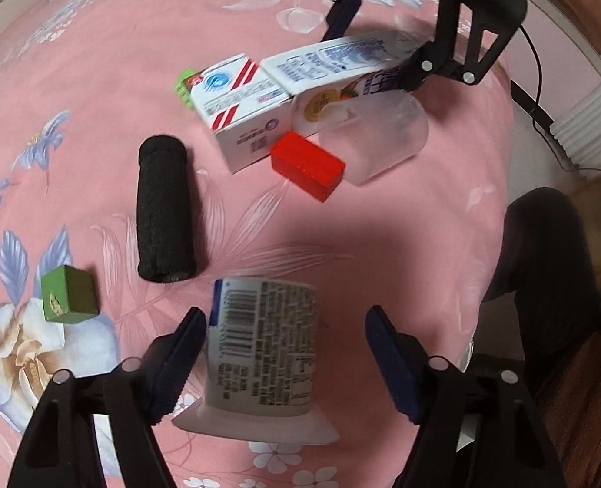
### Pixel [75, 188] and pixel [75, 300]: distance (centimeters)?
9.4 centimeters

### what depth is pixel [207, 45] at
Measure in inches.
7.3 inches

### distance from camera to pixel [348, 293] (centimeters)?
14.2 centimeters

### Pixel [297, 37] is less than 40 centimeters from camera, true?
Yes

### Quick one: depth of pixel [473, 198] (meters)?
0.170 meters

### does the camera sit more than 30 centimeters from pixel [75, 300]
No

